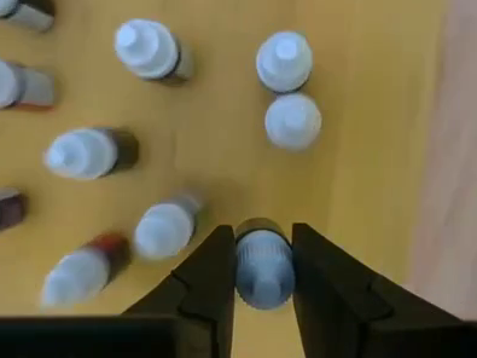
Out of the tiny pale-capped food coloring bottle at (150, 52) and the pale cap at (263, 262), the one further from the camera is the tiny pale-capped food coloring bottle.
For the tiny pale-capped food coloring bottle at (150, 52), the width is 1.8 centimetres.
